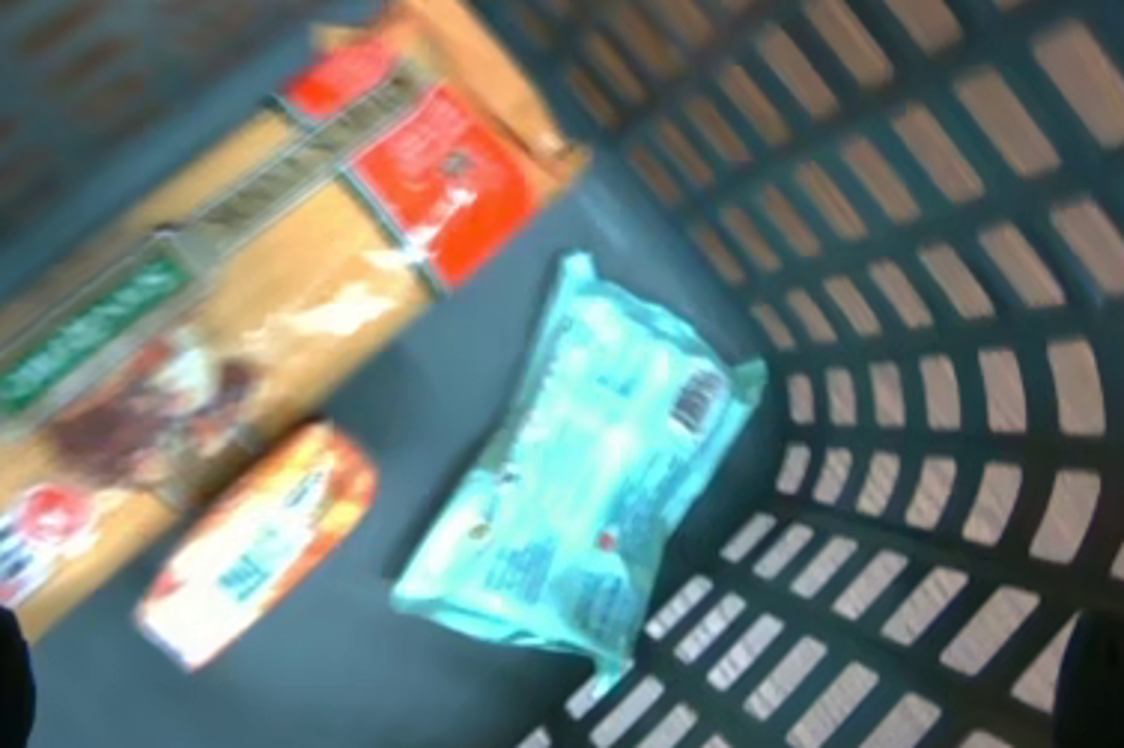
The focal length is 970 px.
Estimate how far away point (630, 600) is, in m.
0.317
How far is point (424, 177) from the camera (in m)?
0.314
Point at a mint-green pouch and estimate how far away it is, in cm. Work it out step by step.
Position in the image: (529, 573)
Edge pixels: (503, 642), (672, 313)
Size in pixels = sqrt((672 - 503)^2 + (642 - 313)^2) = 370 px
Physical size ≈ 12.3 cm
Distance from the camera = focal length * physical size / size in pixels = 970 * 12.3 / 370 = 32.2 cm
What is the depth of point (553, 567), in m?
0.310
